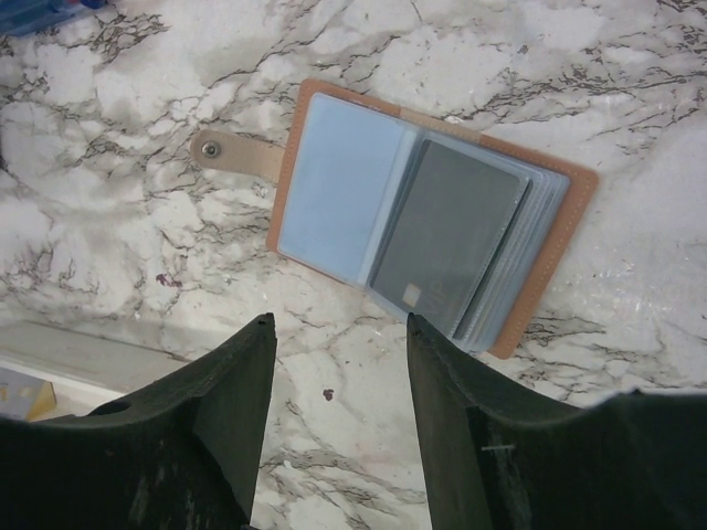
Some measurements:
Of the spot at pixel x=298, y=393 and the spot at pixel x=470, y=432, the lower depth value goes to the spot at pixel x=470, y=432.
The estimated depth of the spot at pixel x=180, y=191 from the camera is 11.7 inches.
The spot at pixel x=502, y=338 is at a depth of 9.0 inches.
Along the camera's viewing axis, the spot at pixel x=303, y=109 is 9.4 inches out.
The estimated depth of the spot at pixel x=512, y=88 from the camera is 8.1 inches.
A string stretched from the spot at pixel x=157, y=414 to the spot at pixel x=180, y=191 would measure 10.1 inches.
The camera depth at the spot at pixel x=157, y=414 is 2.7 inches.
Measured point to point, the spot at pixel x=512, y=88 and the spot at pixel x=303, y=109 are 4.3 inches apart.
